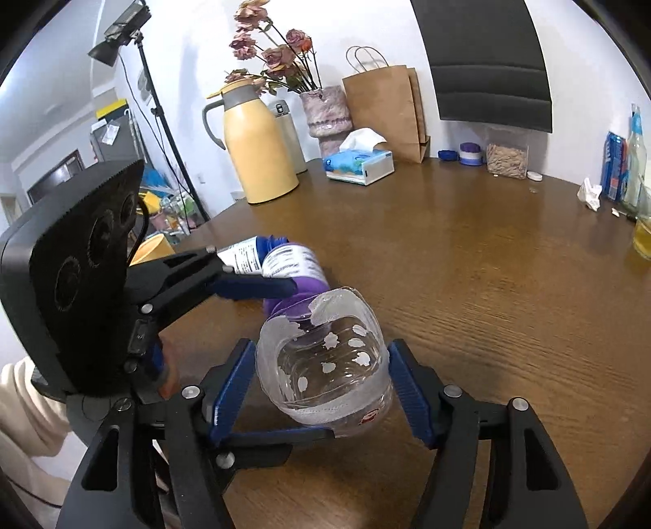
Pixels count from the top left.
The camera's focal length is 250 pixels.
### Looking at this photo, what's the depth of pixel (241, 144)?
47.9 cm

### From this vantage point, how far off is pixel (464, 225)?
30.5 cm

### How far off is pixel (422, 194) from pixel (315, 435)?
41.9 cm

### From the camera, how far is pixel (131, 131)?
169.0 cm

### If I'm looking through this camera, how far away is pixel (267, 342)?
13.5 cm

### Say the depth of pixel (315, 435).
9.1 cm

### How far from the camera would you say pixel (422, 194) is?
40.2 cm

